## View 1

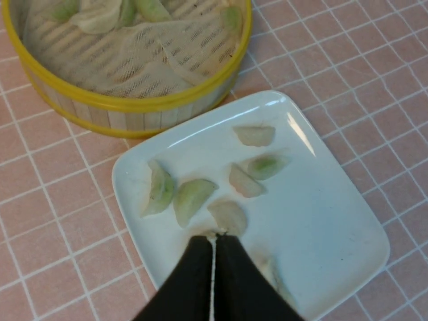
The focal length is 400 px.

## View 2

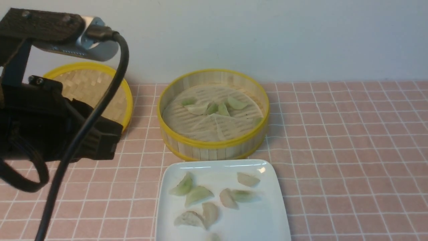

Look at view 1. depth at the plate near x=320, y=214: 43.9 cm
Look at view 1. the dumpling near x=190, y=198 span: 4.7 cm
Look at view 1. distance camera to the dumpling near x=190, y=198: 40.9 cm
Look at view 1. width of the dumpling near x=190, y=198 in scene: 3.0 cm
